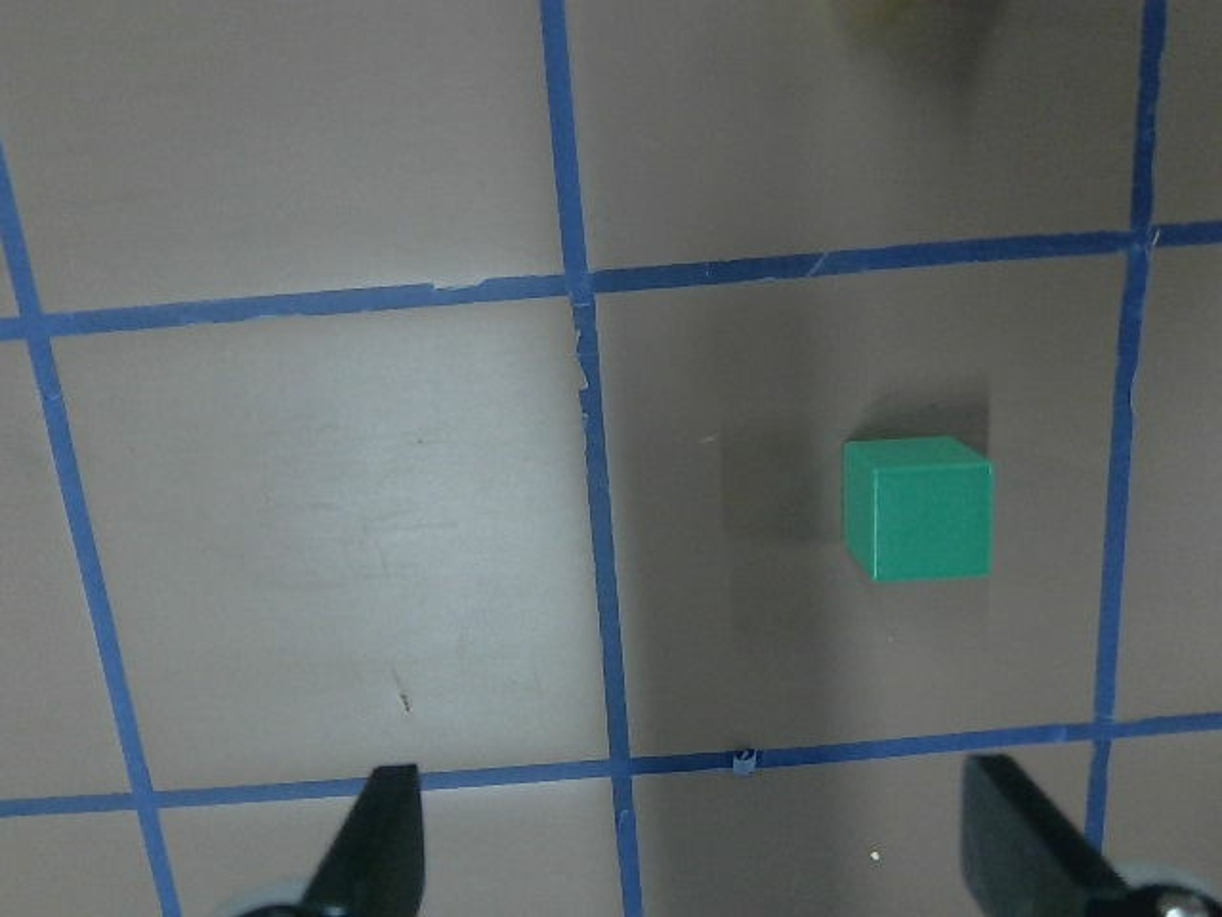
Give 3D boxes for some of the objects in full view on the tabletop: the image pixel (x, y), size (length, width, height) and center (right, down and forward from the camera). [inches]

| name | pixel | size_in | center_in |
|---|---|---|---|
| green cube | [915, 509] | [2.1, 2.1, 2.0] | [5.1, 0.7, 15.1] |

